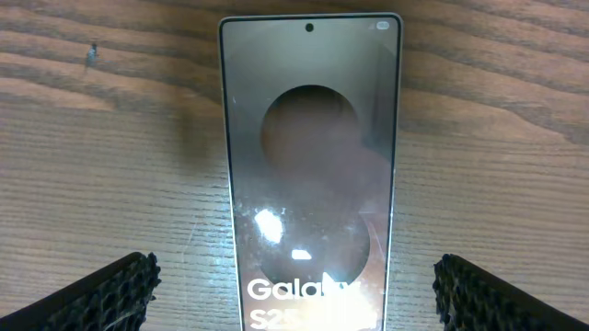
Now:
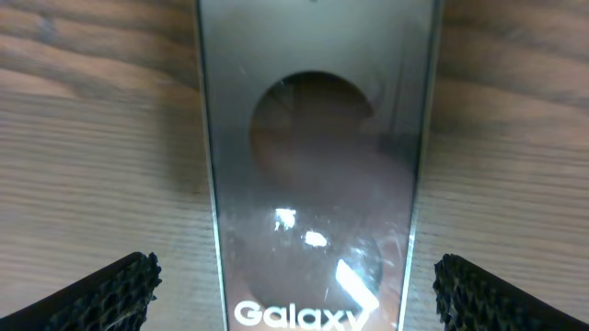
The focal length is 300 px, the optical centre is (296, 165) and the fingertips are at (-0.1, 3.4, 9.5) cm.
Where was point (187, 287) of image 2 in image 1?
[204, 271]
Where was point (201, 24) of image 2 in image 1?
[222, 50]
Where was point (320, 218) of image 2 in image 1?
[318, 202]
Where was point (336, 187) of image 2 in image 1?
[330, 176]
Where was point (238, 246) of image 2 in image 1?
[251, 230]
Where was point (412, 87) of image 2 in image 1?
[385, 96]
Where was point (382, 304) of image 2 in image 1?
[371, 273]
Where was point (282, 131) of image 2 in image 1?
[286, 133]
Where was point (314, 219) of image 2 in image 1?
[313, 203]
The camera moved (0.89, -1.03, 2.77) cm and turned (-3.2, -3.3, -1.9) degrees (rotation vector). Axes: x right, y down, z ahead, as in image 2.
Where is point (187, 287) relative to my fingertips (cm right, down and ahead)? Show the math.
Match in image 1: (204, 271)
Lens distortion: small
With the camera's turn undone = (204, 271) rotated by (3.2, 3.3, 1.9) degrees = (221, 248)
Parallax in y = 248 - 287 = -39 px
Pixels from centre = 248 - 165 = 83 px
Depth = (focal length · move down - pixels from centre · move ahead) / parallax = (300 · (-1.03) - 83 · 2.77) / (-39) = (-309 - 229.91) / (-39) = -538.91 / (-39) = 13.8 cm
Right of the camera = (x - centre x) · depth / focal length = (187 - 296) · 13.8 / 300 = -5.0 cm
Down from the camera = (y - centre y) · depth / focal length = (287 - 165) · 13.8 / 300 = 5.6 cm
Offset = (right, down, depth) - fingertips = (-5.0, 5.6, 13.8) - (-0.1, 3.4, 9.5) = (-4.9, 2.2, 4.3) cm
Would the fingertips close on that exact spot? no
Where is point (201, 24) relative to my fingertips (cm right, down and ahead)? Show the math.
Match in image 1: (222, 50)
Lens distortion: small
With the camera's turn undone = (222, 50) rotated by (3.2, 3.3, 1.9) degrees = (243, 30)
Parallax in x = 243 - 201 = 42 px
Pixels from centre = 243 - 296 = -53 px
Depth = (focal length · move right - pixels from centre · move ahead) / parallax = (300 · 0.89 - (-53) · 2.77) / 42 = (267 - (-146.81)) / 42 = 413.81 / 42 = 9.9 cm
Right of the camera = (x - centre x) · depth / focal length = (201 - 296) · 9.9 / 300 = -3.1 cm
Down from the camera = (y - centre y) · depth / focal length = (24 - 165) · 9.9 / 300 = -4.7 cm
Offset = (right, down, depth) - fingertips = (-3.1, -4.7, 9.9) - (-0.1, 3.4, 9.5) = (-3.0, -8.1, 0.4) cm
Would the fingertips close on that exact spot? no
